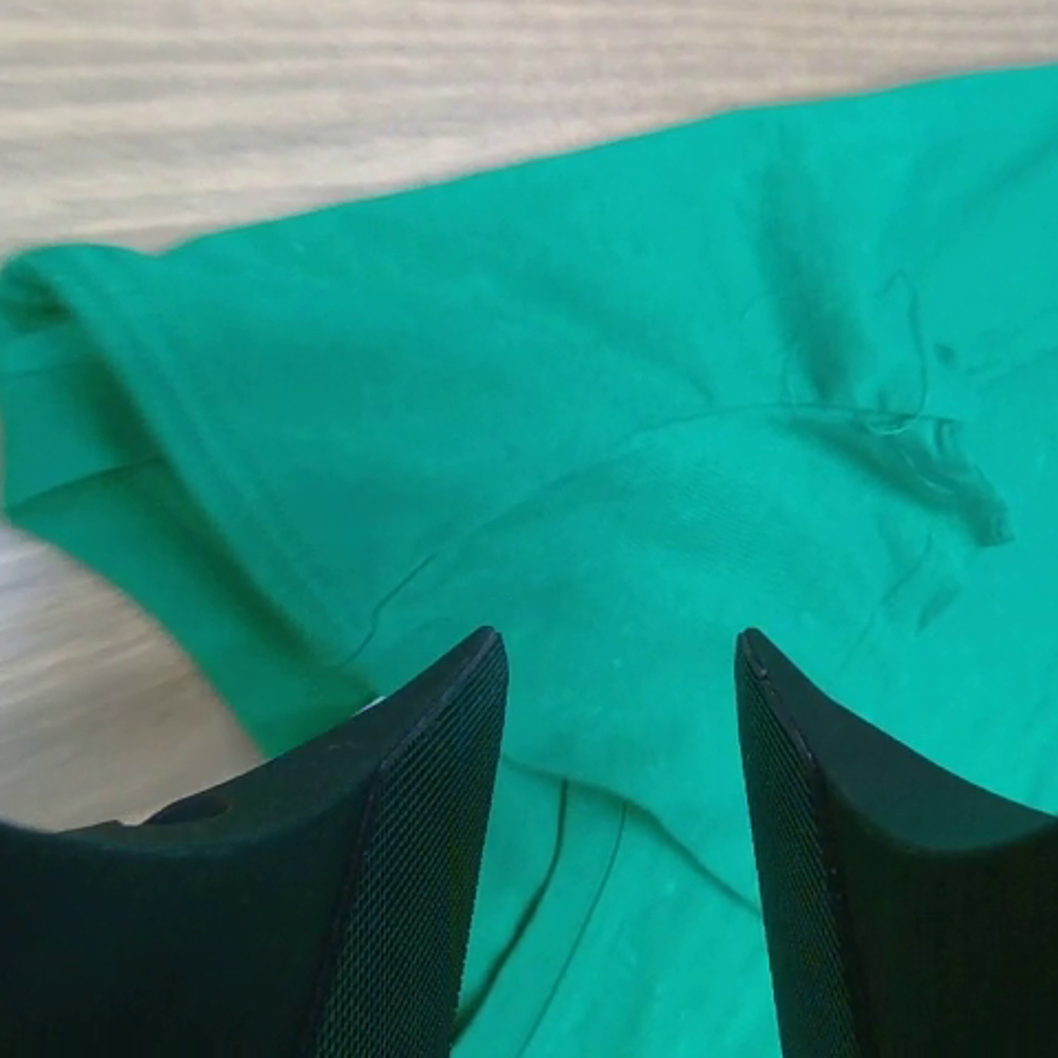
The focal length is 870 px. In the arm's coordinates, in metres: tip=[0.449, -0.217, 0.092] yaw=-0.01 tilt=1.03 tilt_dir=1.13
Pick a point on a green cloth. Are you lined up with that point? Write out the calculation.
Green cloth: pixel (937, 384)
Going straight down, the gripper lands at: (462, 609)
Gap right in the picture ≈ 0.176 m
Gap up in the picture ≈ 0.071 m
Picture right, in the arm's axes = (cos(yaw), sin(yaw)) = (cos(-0.01), sin(-0.01)) = (1.000, -0.010)
Picture up, in the arm's axes = (-sin(yaw), cos(yaw)) = (0.010, 1.000)
Move = gap right · picture right + gap up · picture up = 0.176 · (1.000, -0.010) + 0.071 · (0.010, 1.000) = (0.177, 0.069) m
Target = tip + move = (0.449, -0.217) + (0.177, 0.069) = (0.626, -0.148) m
Distance to move = √(0.177² + 0.069²) = 0.190 m
Lined up (within 0.02 m)? 0.190 ≥ 0.02, so no
